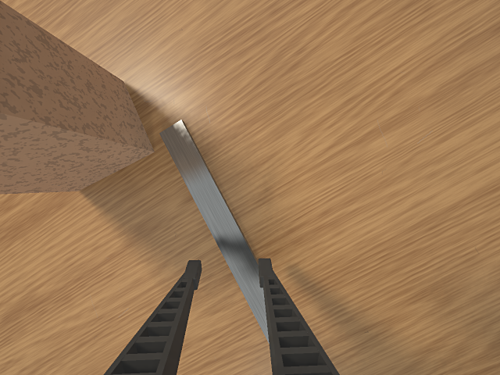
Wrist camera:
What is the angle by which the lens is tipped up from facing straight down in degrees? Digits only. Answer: 8
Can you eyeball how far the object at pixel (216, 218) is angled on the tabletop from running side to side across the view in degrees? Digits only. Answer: 62
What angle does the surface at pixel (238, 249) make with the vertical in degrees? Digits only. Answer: 90
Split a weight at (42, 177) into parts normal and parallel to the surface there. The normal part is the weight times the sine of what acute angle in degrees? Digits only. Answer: 0
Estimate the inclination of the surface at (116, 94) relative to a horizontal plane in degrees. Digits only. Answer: 90
